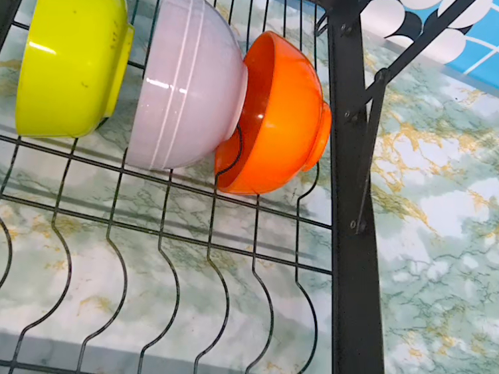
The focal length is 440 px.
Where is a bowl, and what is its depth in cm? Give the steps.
Location: (80, 32)
Opposite edges: (28, 37), (128, 59)
Apparent size = √((128 - 28)² + (59 - 37)²) = 102 px
Physical size ≈ 6.0 cm
Depth = focal length · physical size / apparent size = 440 · 6.0 / 102 = 25.9 cm
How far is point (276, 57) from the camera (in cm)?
28.4
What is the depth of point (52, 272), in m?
0.30
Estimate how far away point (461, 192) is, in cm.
47.1
